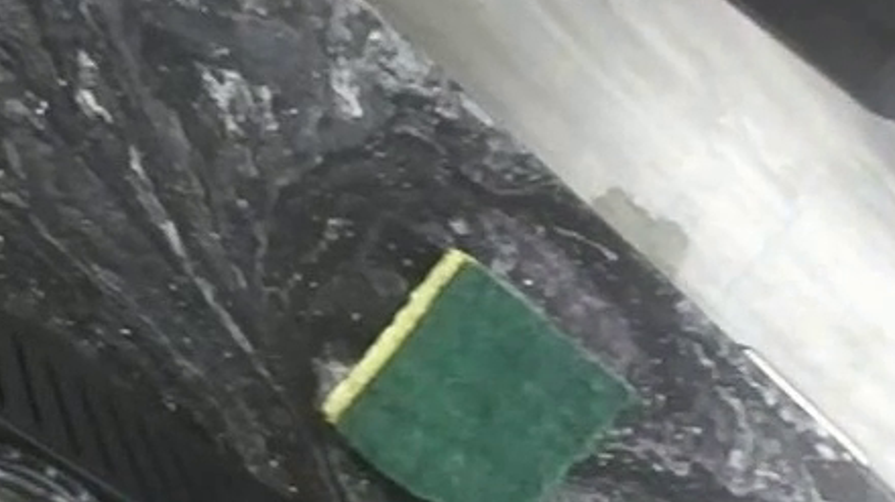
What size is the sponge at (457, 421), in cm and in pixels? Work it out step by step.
Real span ~ 7.2 cm
Edge pixels: (403, 486), (546, 317)
Apparent span = sqrt((546 - 403)**2 + (486 - 317)**2) = 221 px
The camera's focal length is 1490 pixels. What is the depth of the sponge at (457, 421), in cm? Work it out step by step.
Distance = focal length * real span / apparent span = 1490 * 7.2 / 221 = 48.5 cm
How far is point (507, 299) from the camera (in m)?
0.480
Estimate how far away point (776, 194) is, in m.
1.531
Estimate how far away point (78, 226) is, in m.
0.459
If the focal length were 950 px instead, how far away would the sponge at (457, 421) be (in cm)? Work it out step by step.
Distance = focal length * real span / apparent span = 950 * 7.2 / 221 = 31.0 cm
